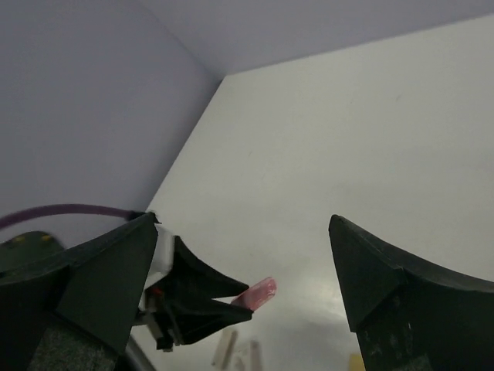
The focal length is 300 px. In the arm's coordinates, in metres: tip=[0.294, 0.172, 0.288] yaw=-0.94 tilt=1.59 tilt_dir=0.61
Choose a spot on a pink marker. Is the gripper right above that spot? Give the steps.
Pink marker: pixel (258, 294)
Going straight down, the gripper lands at: (409, 340)
Offset right in the picture ≈ -0.120 m
Offset up in the picture ≈ 0.046 m
Picture right, in the arm's axes = (cos(yaw), sin(yaw)) = (cos(-0.94), sin(-0.94)) = (0.590, -0.808)
Picture up, in the arm's axes = (-sin(yaw), cos(yaw)) = (0.808, 0.590)
Move = offset right × picture right + offset up × picture up = -0.120 × (0.590, -0.808) + 0.046 × (0.808, 0.590) = (-0.034, 0.124) m
Goal = tip + move = (0.294, 0.172) + (-0.034, 0.124) = (0.260, 0.296) m
Length of the move = √((-0.034)² + 0.124²) = 0.129 m
Lined up (within 0.02 m)? 0.129 ≥ 0.02, so no
